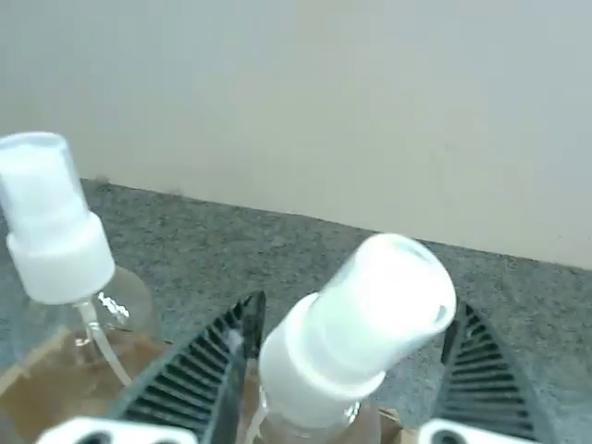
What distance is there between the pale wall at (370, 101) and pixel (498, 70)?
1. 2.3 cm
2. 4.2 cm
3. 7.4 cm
3
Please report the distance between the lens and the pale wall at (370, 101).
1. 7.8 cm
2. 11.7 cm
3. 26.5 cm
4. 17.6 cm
3
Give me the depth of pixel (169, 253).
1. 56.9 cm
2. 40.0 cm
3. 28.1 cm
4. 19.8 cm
3
